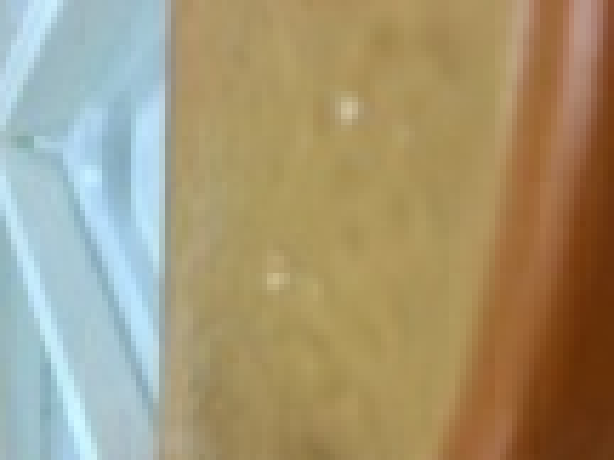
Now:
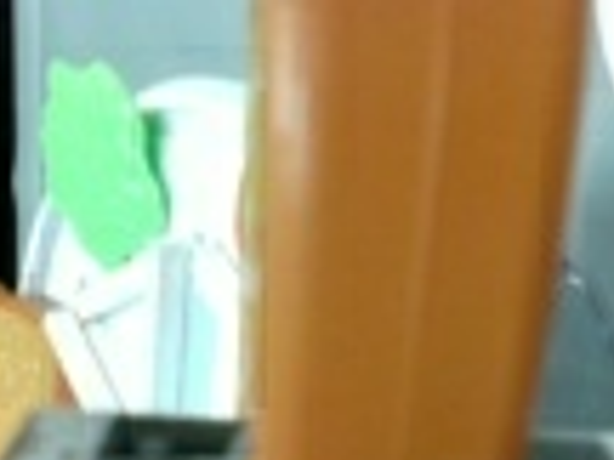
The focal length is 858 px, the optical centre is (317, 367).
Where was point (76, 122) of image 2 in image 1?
out of view
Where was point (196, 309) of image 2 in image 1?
out of view
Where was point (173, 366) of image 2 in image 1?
out of view
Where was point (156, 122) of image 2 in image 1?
out of view
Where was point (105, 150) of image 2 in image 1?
out of view
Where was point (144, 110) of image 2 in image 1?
out of view
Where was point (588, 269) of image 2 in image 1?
out of view
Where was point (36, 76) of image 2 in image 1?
out of view
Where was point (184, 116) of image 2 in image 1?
out of view
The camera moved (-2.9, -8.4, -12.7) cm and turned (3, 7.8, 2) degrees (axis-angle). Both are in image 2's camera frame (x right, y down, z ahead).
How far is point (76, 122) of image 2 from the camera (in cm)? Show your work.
Match in image 1: out of view, so can't triangulate
Depth ≈ 30.4 cm
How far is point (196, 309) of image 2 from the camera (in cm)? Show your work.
Match in image 1: out of view, so can't triangulate
Depth ≈ 26.9 cm
